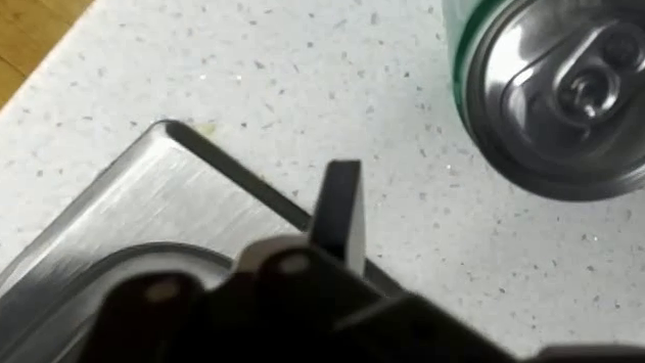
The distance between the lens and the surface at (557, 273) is 29.6 cm.
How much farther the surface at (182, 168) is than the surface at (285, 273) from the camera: 16.8 cm.
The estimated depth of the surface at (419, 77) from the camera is 26.5 cm.
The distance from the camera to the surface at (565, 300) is 30.1 cm.
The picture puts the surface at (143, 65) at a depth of 27.3 cm.
